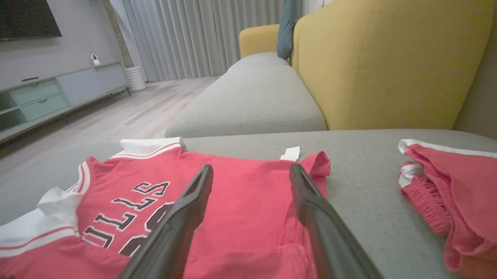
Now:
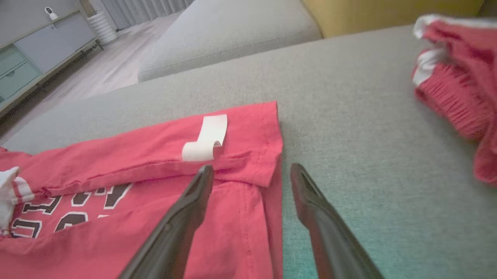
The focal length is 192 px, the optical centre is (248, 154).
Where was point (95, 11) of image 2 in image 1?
[133, 65]
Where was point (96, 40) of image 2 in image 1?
[126, 87]
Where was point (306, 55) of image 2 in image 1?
[315, 144]
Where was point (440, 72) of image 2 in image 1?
[417, 182]
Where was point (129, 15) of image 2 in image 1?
[161, 72]
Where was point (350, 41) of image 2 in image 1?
[350, 138]
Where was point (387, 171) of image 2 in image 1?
[379, 254]
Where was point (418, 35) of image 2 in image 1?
[401, 151]
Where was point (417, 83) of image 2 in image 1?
[401, 186]
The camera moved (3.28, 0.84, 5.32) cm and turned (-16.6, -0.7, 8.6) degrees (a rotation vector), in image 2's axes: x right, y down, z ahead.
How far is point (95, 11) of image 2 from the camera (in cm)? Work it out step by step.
Same point in image 1: (133, 65)
Lens distortion: too large to triangulate
Depth by eye ~ 256.0 cm
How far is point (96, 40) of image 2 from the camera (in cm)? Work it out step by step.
Same point in image 1: (126, 87)
Lens distortion: too large to triangulate
Depth by eye ~ 245.3 cm
